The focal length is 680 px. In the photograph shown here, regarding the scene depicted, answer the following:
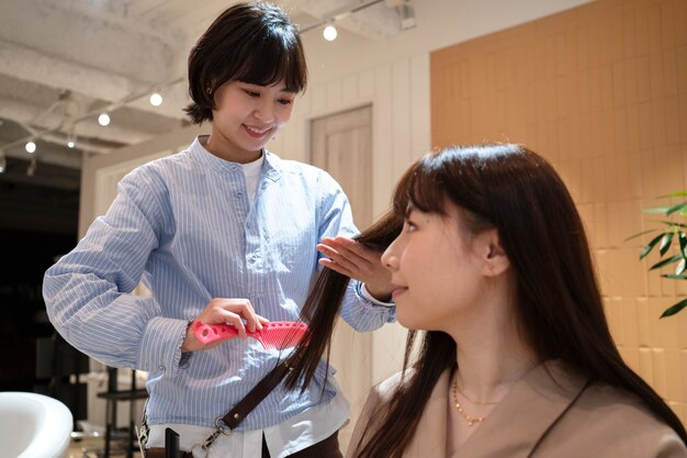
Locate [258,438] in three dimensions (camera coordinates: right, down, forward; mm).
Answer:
(-156, 385, 1243)

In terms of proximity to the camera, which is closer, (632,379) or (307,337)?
(632,379)

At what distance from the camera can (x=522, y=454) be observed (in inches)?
37.7

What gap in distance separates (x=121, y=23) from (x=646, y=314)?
3.57m

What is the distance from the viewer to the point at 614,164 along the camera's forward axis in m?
3.53

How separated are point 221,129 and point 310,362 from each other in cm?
50

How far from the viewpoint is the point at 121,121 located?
5676 millimetres

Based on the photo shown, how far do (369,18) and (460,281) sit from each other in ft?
11.6

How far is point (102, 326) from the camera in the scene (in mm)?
1135

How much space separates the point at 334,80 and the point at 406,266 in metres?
4.06

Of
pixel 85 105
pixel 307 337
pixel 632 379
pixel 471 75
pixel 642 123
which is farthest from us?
pixel 85 105

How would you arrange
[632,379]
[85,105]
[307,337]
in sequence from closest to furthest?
[632,379]
[307,337]
[85,105]

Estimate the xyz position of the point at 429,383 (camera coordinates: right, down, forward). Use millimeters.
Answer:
(154, 277, 1214)

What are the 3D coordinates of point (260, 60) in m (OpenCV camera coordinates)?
(-0.16, -0.32, 1.28)

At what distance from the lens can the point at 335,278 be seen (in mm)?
1375

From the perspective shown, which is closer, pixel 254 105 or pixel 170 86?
pixel 254 105

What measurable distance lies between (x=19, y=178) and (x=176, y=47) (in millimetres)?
1457

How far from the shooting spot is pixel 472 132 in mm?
4105

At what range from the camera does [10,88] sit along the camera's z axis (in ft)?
11.6

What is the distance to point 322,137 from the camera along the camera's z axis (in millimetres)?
5035

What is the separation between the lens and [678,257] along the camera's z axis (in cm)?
238

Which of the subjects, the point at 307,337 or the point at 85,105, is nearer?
the point at 307,337

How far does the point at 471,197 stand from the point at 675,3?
9.62ft
